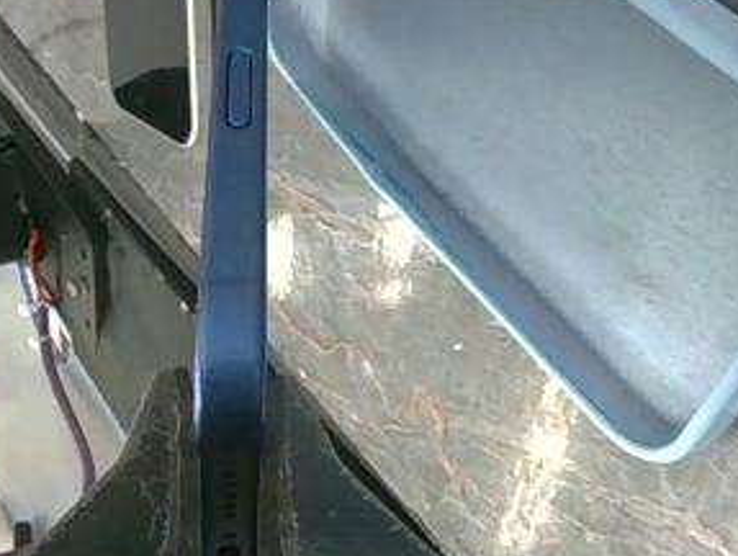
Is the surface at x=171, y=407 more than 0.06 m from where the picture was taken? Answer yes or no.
yes
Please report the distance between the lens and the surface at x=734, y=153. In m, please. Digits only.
0.165
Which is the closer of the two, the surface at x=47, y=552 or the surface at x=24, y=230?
surface at x=47, y=552
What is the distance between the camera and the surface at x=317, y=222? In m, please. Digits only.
0.285
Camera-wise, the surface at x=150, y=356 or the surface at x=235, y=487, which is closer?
surface at x=235, y=487
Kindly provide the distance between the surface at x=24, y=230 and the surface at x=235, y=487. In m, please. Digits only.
0.421
